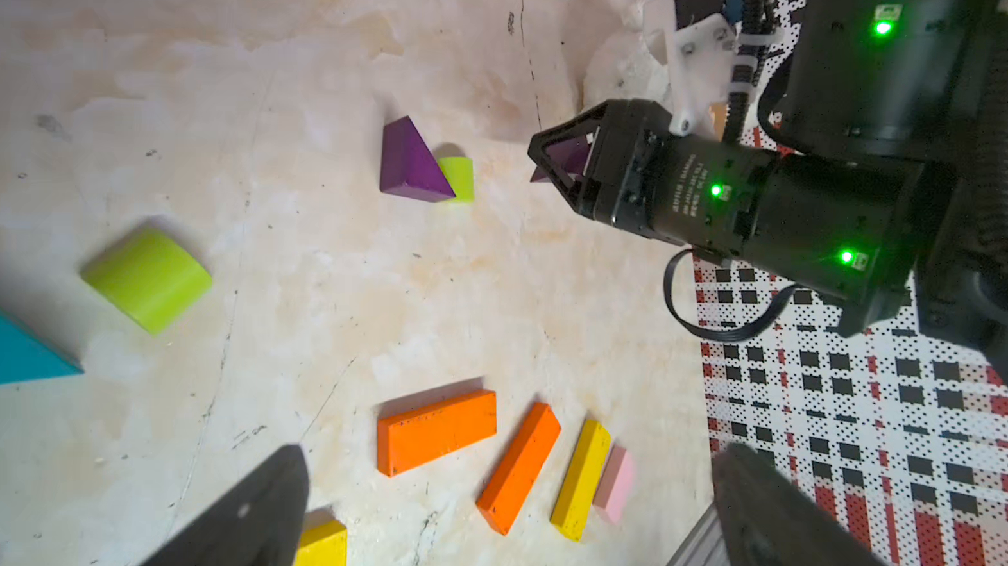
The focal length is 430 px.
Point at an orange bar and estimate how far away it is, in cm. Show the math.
Pixel: (420, 435)
Edges: (429, 406), (443, 455)
Apparent size = √((443 - 429)² + (455 - 406)²) = 51 px
Actual size ≈ 3.3 cm
Distance from the camera = focal length · actual size / apparent size = 430 · 3.3 / 51 = 27.8 cm
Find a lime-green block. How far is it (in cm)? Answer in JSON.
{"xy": [146, 275], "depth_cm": 18.1}
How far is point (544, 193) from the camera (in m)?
0.41
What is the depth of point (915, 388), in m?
0.53
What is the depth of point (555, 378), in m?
0.40
